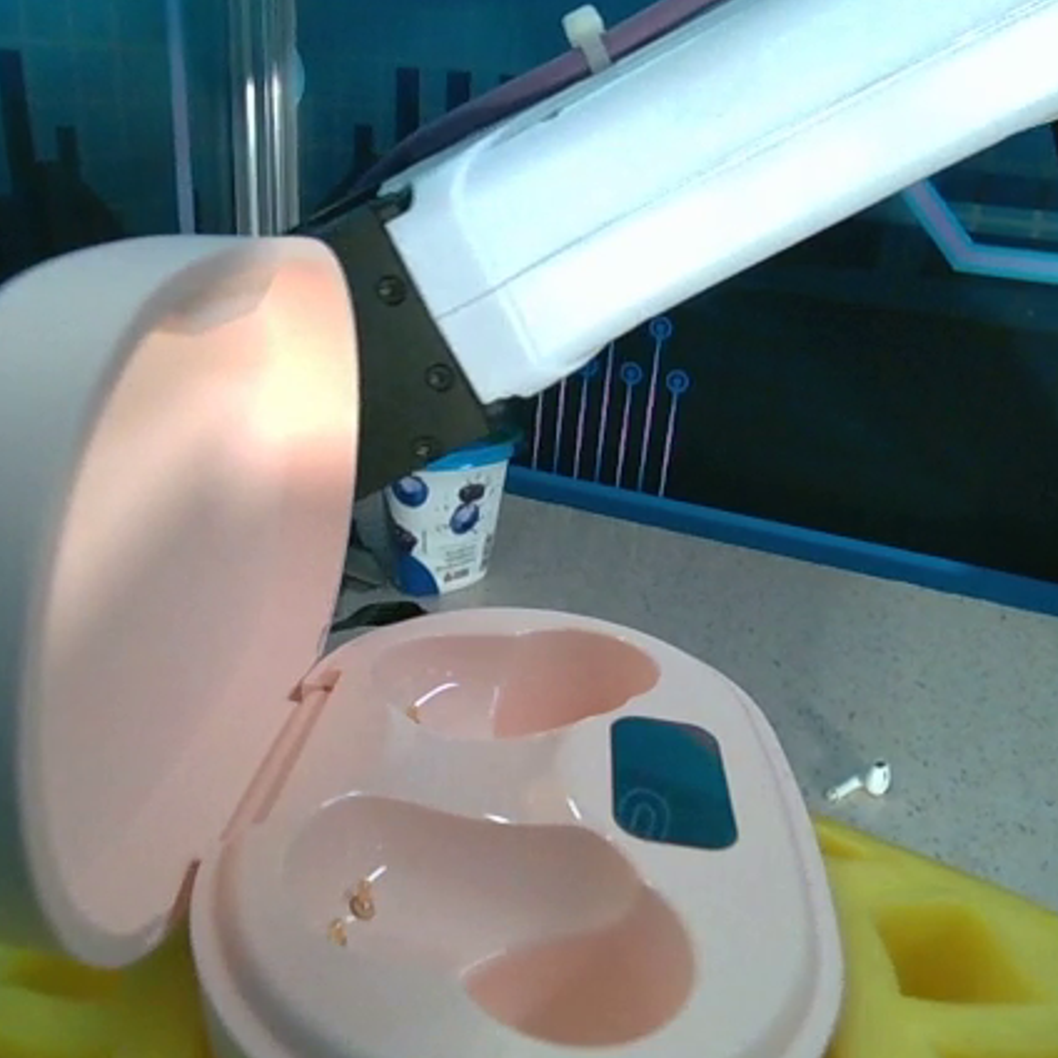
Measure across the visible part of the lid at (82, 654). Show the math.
Real size ≈ 3.9 cm
Edges: (21, 942), (172, 237)
Size in the image = √((172 − 21)² + (942 − 237)²) = 721 px
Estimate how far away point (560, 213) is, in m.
0.209
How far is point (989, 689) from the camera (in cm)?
54.2
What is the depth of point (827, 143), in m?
0.210
